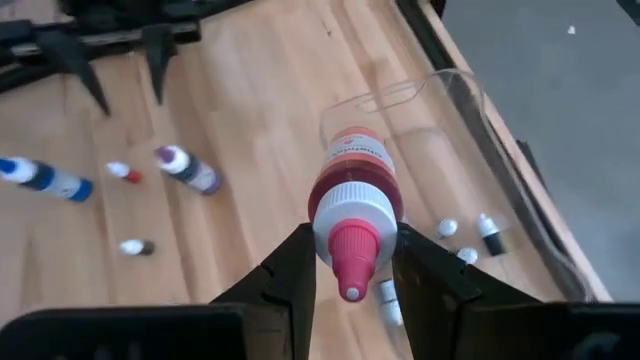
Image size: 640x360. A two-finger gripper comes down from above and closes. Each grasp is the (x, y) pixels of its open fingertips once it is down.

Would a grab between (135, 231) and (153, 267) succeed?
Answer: Yes

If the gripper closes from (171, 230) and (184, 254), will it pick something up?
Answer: No

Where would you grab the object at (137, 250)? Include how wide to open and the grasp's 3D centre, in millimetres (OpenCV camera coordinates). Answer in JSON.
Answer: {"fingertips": [[140, 262], [148, 234]], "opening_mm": 35, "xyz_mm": [-227, 85, 405]}

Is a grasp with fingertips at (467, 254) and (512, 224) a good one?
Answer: No

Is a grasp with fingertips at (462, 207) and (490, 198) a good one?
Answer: No

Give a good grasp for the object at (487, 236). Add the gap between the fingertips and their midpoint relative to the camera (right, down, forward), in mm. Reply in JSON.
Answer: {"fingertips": [[471, 240], [507, 228]], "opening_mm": 44, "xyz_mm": [191, 62, 374]}

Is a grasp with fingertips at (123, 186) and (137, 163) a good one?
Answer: Yes

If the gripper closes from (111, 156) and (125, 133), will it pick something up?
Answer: No

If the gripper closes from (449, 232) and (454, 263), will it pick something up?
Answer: No

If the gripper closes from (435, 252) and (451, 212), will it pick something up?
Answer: Yes

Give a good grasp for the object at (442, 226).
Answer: [[432, 217], [452, 245]]

